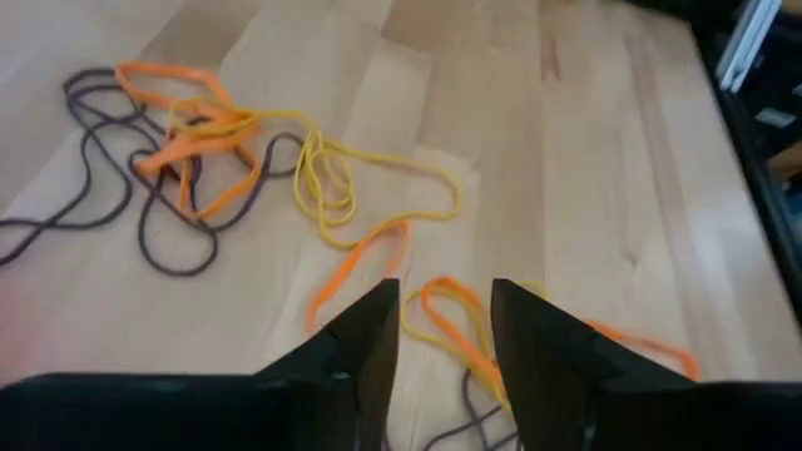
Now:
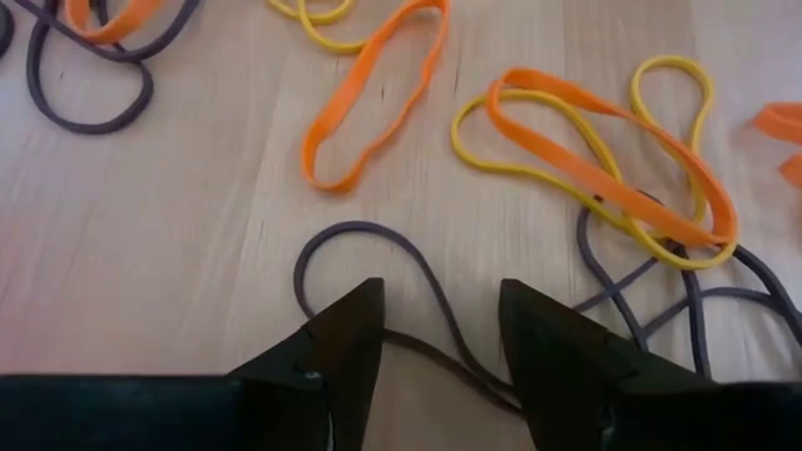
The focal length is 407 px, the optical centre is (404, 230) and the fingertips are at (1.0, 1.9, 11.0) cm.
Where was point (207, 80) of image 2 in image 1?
[252, 252]
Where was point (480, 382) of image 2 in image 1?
out of view
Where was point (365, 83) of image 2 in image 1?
[351, 270]
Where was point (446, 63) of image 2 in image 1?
[402, 266]
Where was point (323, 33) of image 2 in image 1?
[331, 232]
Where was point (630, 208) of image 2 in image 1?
[490, 373]
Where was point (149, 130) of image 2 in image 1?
[211, 279]
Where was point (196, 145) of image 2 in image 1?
[240, 295]
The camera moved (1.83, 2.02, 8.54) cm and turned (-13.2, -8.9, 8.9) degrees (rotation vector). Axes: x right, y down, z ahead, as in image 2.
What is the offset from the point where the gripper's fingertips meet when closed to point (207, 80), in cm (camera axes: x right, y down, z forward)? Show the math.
Match in image 1: (252, 252)
Lens distortion: small
With the camera's turn undone = (252, 252) rotated by (13.2, 8.9, -8.9) degrees = (318, 177)
Parallax in x = 318 - 207 = 111 px
Pixels from centre = 318 - 404 = -86 px
Depth = (focal length · move right - pixels from centre · move ahead) / parallax = (407 · 1.83 - (-86) · 8.54) / 111 = (744.81 - (-734.44)) / 111 = 1479.25 / 111 = 13.3 cm
Right of the camera = (x - centre x) · depth / focal length = (207 - 404) · 13.3 / 407 = -6.4 cm
Down from the camera = (y - centre y) · depth / focal length = (80 - 230) · 13.3 / 407 = -4.9 cm
From the fingertips = (right, down, depth) - fingertips = (-6.4, -4.9, 13.3) - (1.0, 1.9, 11.0) = (-7.4, -6.8, 2.3) cm
Between the fingers? no
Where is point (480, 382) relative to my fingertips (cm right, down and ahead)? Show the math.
Match in image 1: out of view, so can't triangulate
Depth by eye ≈ 10.1 cm
Right of the camera = (x - centre x) · depth / focal length = (480 - 404) · 10.1 / 407 = 1.9 cm
Down from the camera = (y - centre y) · depth / focal length = (382 - 230) · 10.1 / 407 = 3.8 cm
From the fingertips = (right, down, depth) - fingertips = (1.9, 3.8, 10.1) - (1.0, 1.9, 11.0) = (0.9, 1.9, -0.9) cm
Between the fingers? maybe
